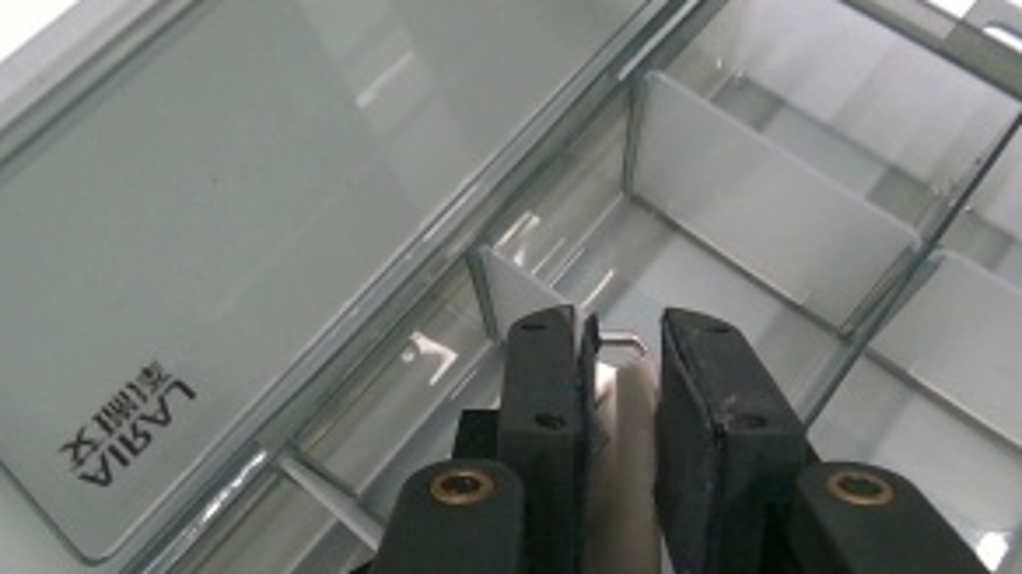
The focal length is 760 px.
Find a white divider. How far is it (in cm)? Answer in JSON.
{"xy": [775, 215], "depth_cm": 15.2}
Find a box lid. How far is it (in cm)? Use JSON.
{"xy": [113, 260], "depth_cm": 17.4}
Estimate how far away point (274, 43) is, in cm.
19.5
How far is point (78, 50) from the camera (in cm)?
19.2
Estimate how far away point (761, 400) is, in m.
0.084
